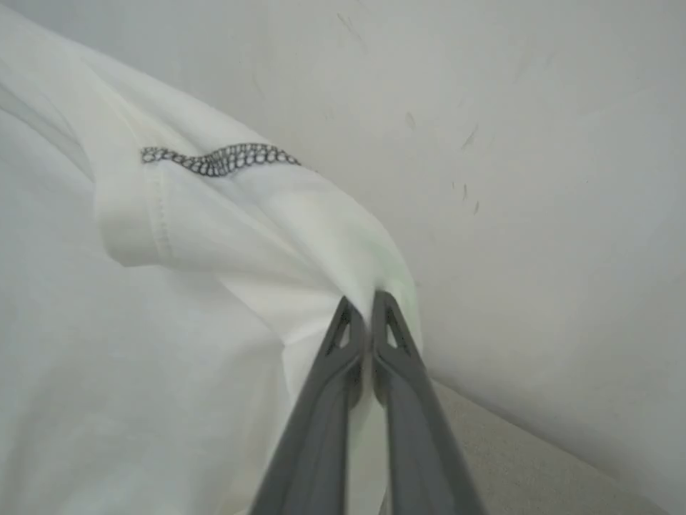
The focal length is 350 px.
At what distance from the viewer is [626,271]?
328 millimetres

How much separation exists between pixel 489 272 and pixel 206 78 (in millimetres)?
411

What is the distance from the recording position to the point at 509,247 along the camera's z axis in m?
0.375

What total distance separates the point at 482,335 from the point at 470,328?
0.062ft

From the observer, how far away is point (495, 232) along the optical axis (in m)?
0.371

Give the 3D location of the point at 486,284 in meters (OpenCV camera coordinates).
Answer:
(0.179, 0.034, 0.425)

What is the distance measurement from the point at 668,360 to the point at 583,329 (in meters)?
0.097

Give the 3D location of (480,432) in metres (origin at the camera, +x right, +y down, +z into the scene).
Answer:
(0.154, 0.197, 0.383)

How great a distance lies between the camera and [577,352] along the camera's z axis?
1.370 feet

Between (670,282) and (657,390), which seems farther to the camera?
(657,390)

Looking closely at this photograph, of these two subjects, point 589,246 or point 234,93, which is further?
point 234,93

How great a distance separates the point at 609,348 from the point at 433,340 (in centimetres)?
22.8

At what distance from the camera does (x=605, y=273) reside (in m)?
0.340

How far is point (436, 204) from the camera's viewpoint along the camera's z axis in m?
0.382

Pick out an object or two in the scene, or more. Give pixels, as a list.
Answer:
- garment (128, 322)

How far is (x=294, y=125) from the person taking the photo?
404mm

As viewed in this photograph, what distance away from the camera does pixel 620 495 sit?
355 millimetres

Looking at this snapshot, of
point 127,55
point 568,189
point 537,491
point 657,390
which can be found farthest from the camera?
point 127,55
